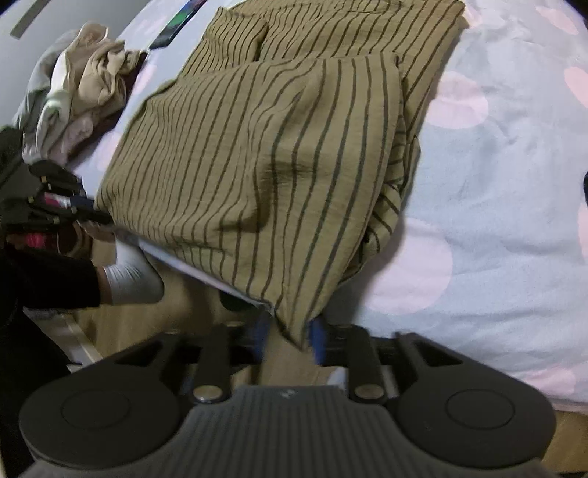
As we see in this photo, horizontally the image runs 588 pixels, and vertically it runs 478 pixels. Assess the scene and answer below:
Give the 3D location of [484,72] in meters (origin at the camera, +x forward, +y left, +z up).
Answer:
(0.160, -0.169, 0.154)

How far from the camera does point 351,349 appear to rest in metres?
0.081

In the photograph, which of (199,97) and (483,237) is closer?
(483,237)

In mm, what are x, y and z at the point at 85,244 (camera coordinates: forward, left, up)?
(1111, 1050, 20)

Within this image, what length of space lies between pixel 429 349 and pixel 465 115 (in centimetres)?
18.5

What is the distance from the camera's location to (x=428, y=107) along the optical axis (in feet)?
0.587

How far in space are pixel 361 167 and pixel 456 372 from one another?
0.110m

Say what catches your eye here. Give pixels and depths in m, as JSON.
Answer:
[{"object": "phone", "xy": [176, 26], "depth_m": 0.377}]

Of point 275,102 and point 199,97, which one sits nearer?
point 275,102

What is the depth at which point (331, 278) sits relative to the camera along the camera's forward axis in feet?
0.436

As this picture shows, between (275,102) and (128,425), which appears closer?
(128,425)

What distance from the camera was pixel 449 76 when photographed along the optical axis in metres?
0.174

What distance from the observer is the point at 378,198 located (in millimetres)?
156

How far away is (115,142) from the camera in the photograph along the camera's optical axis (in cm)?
36.5

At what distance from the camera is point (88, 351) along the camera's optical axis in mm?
1118

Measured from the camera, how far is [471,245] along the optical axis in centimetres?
15.4

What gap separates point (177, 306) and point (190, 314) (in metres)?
0.075
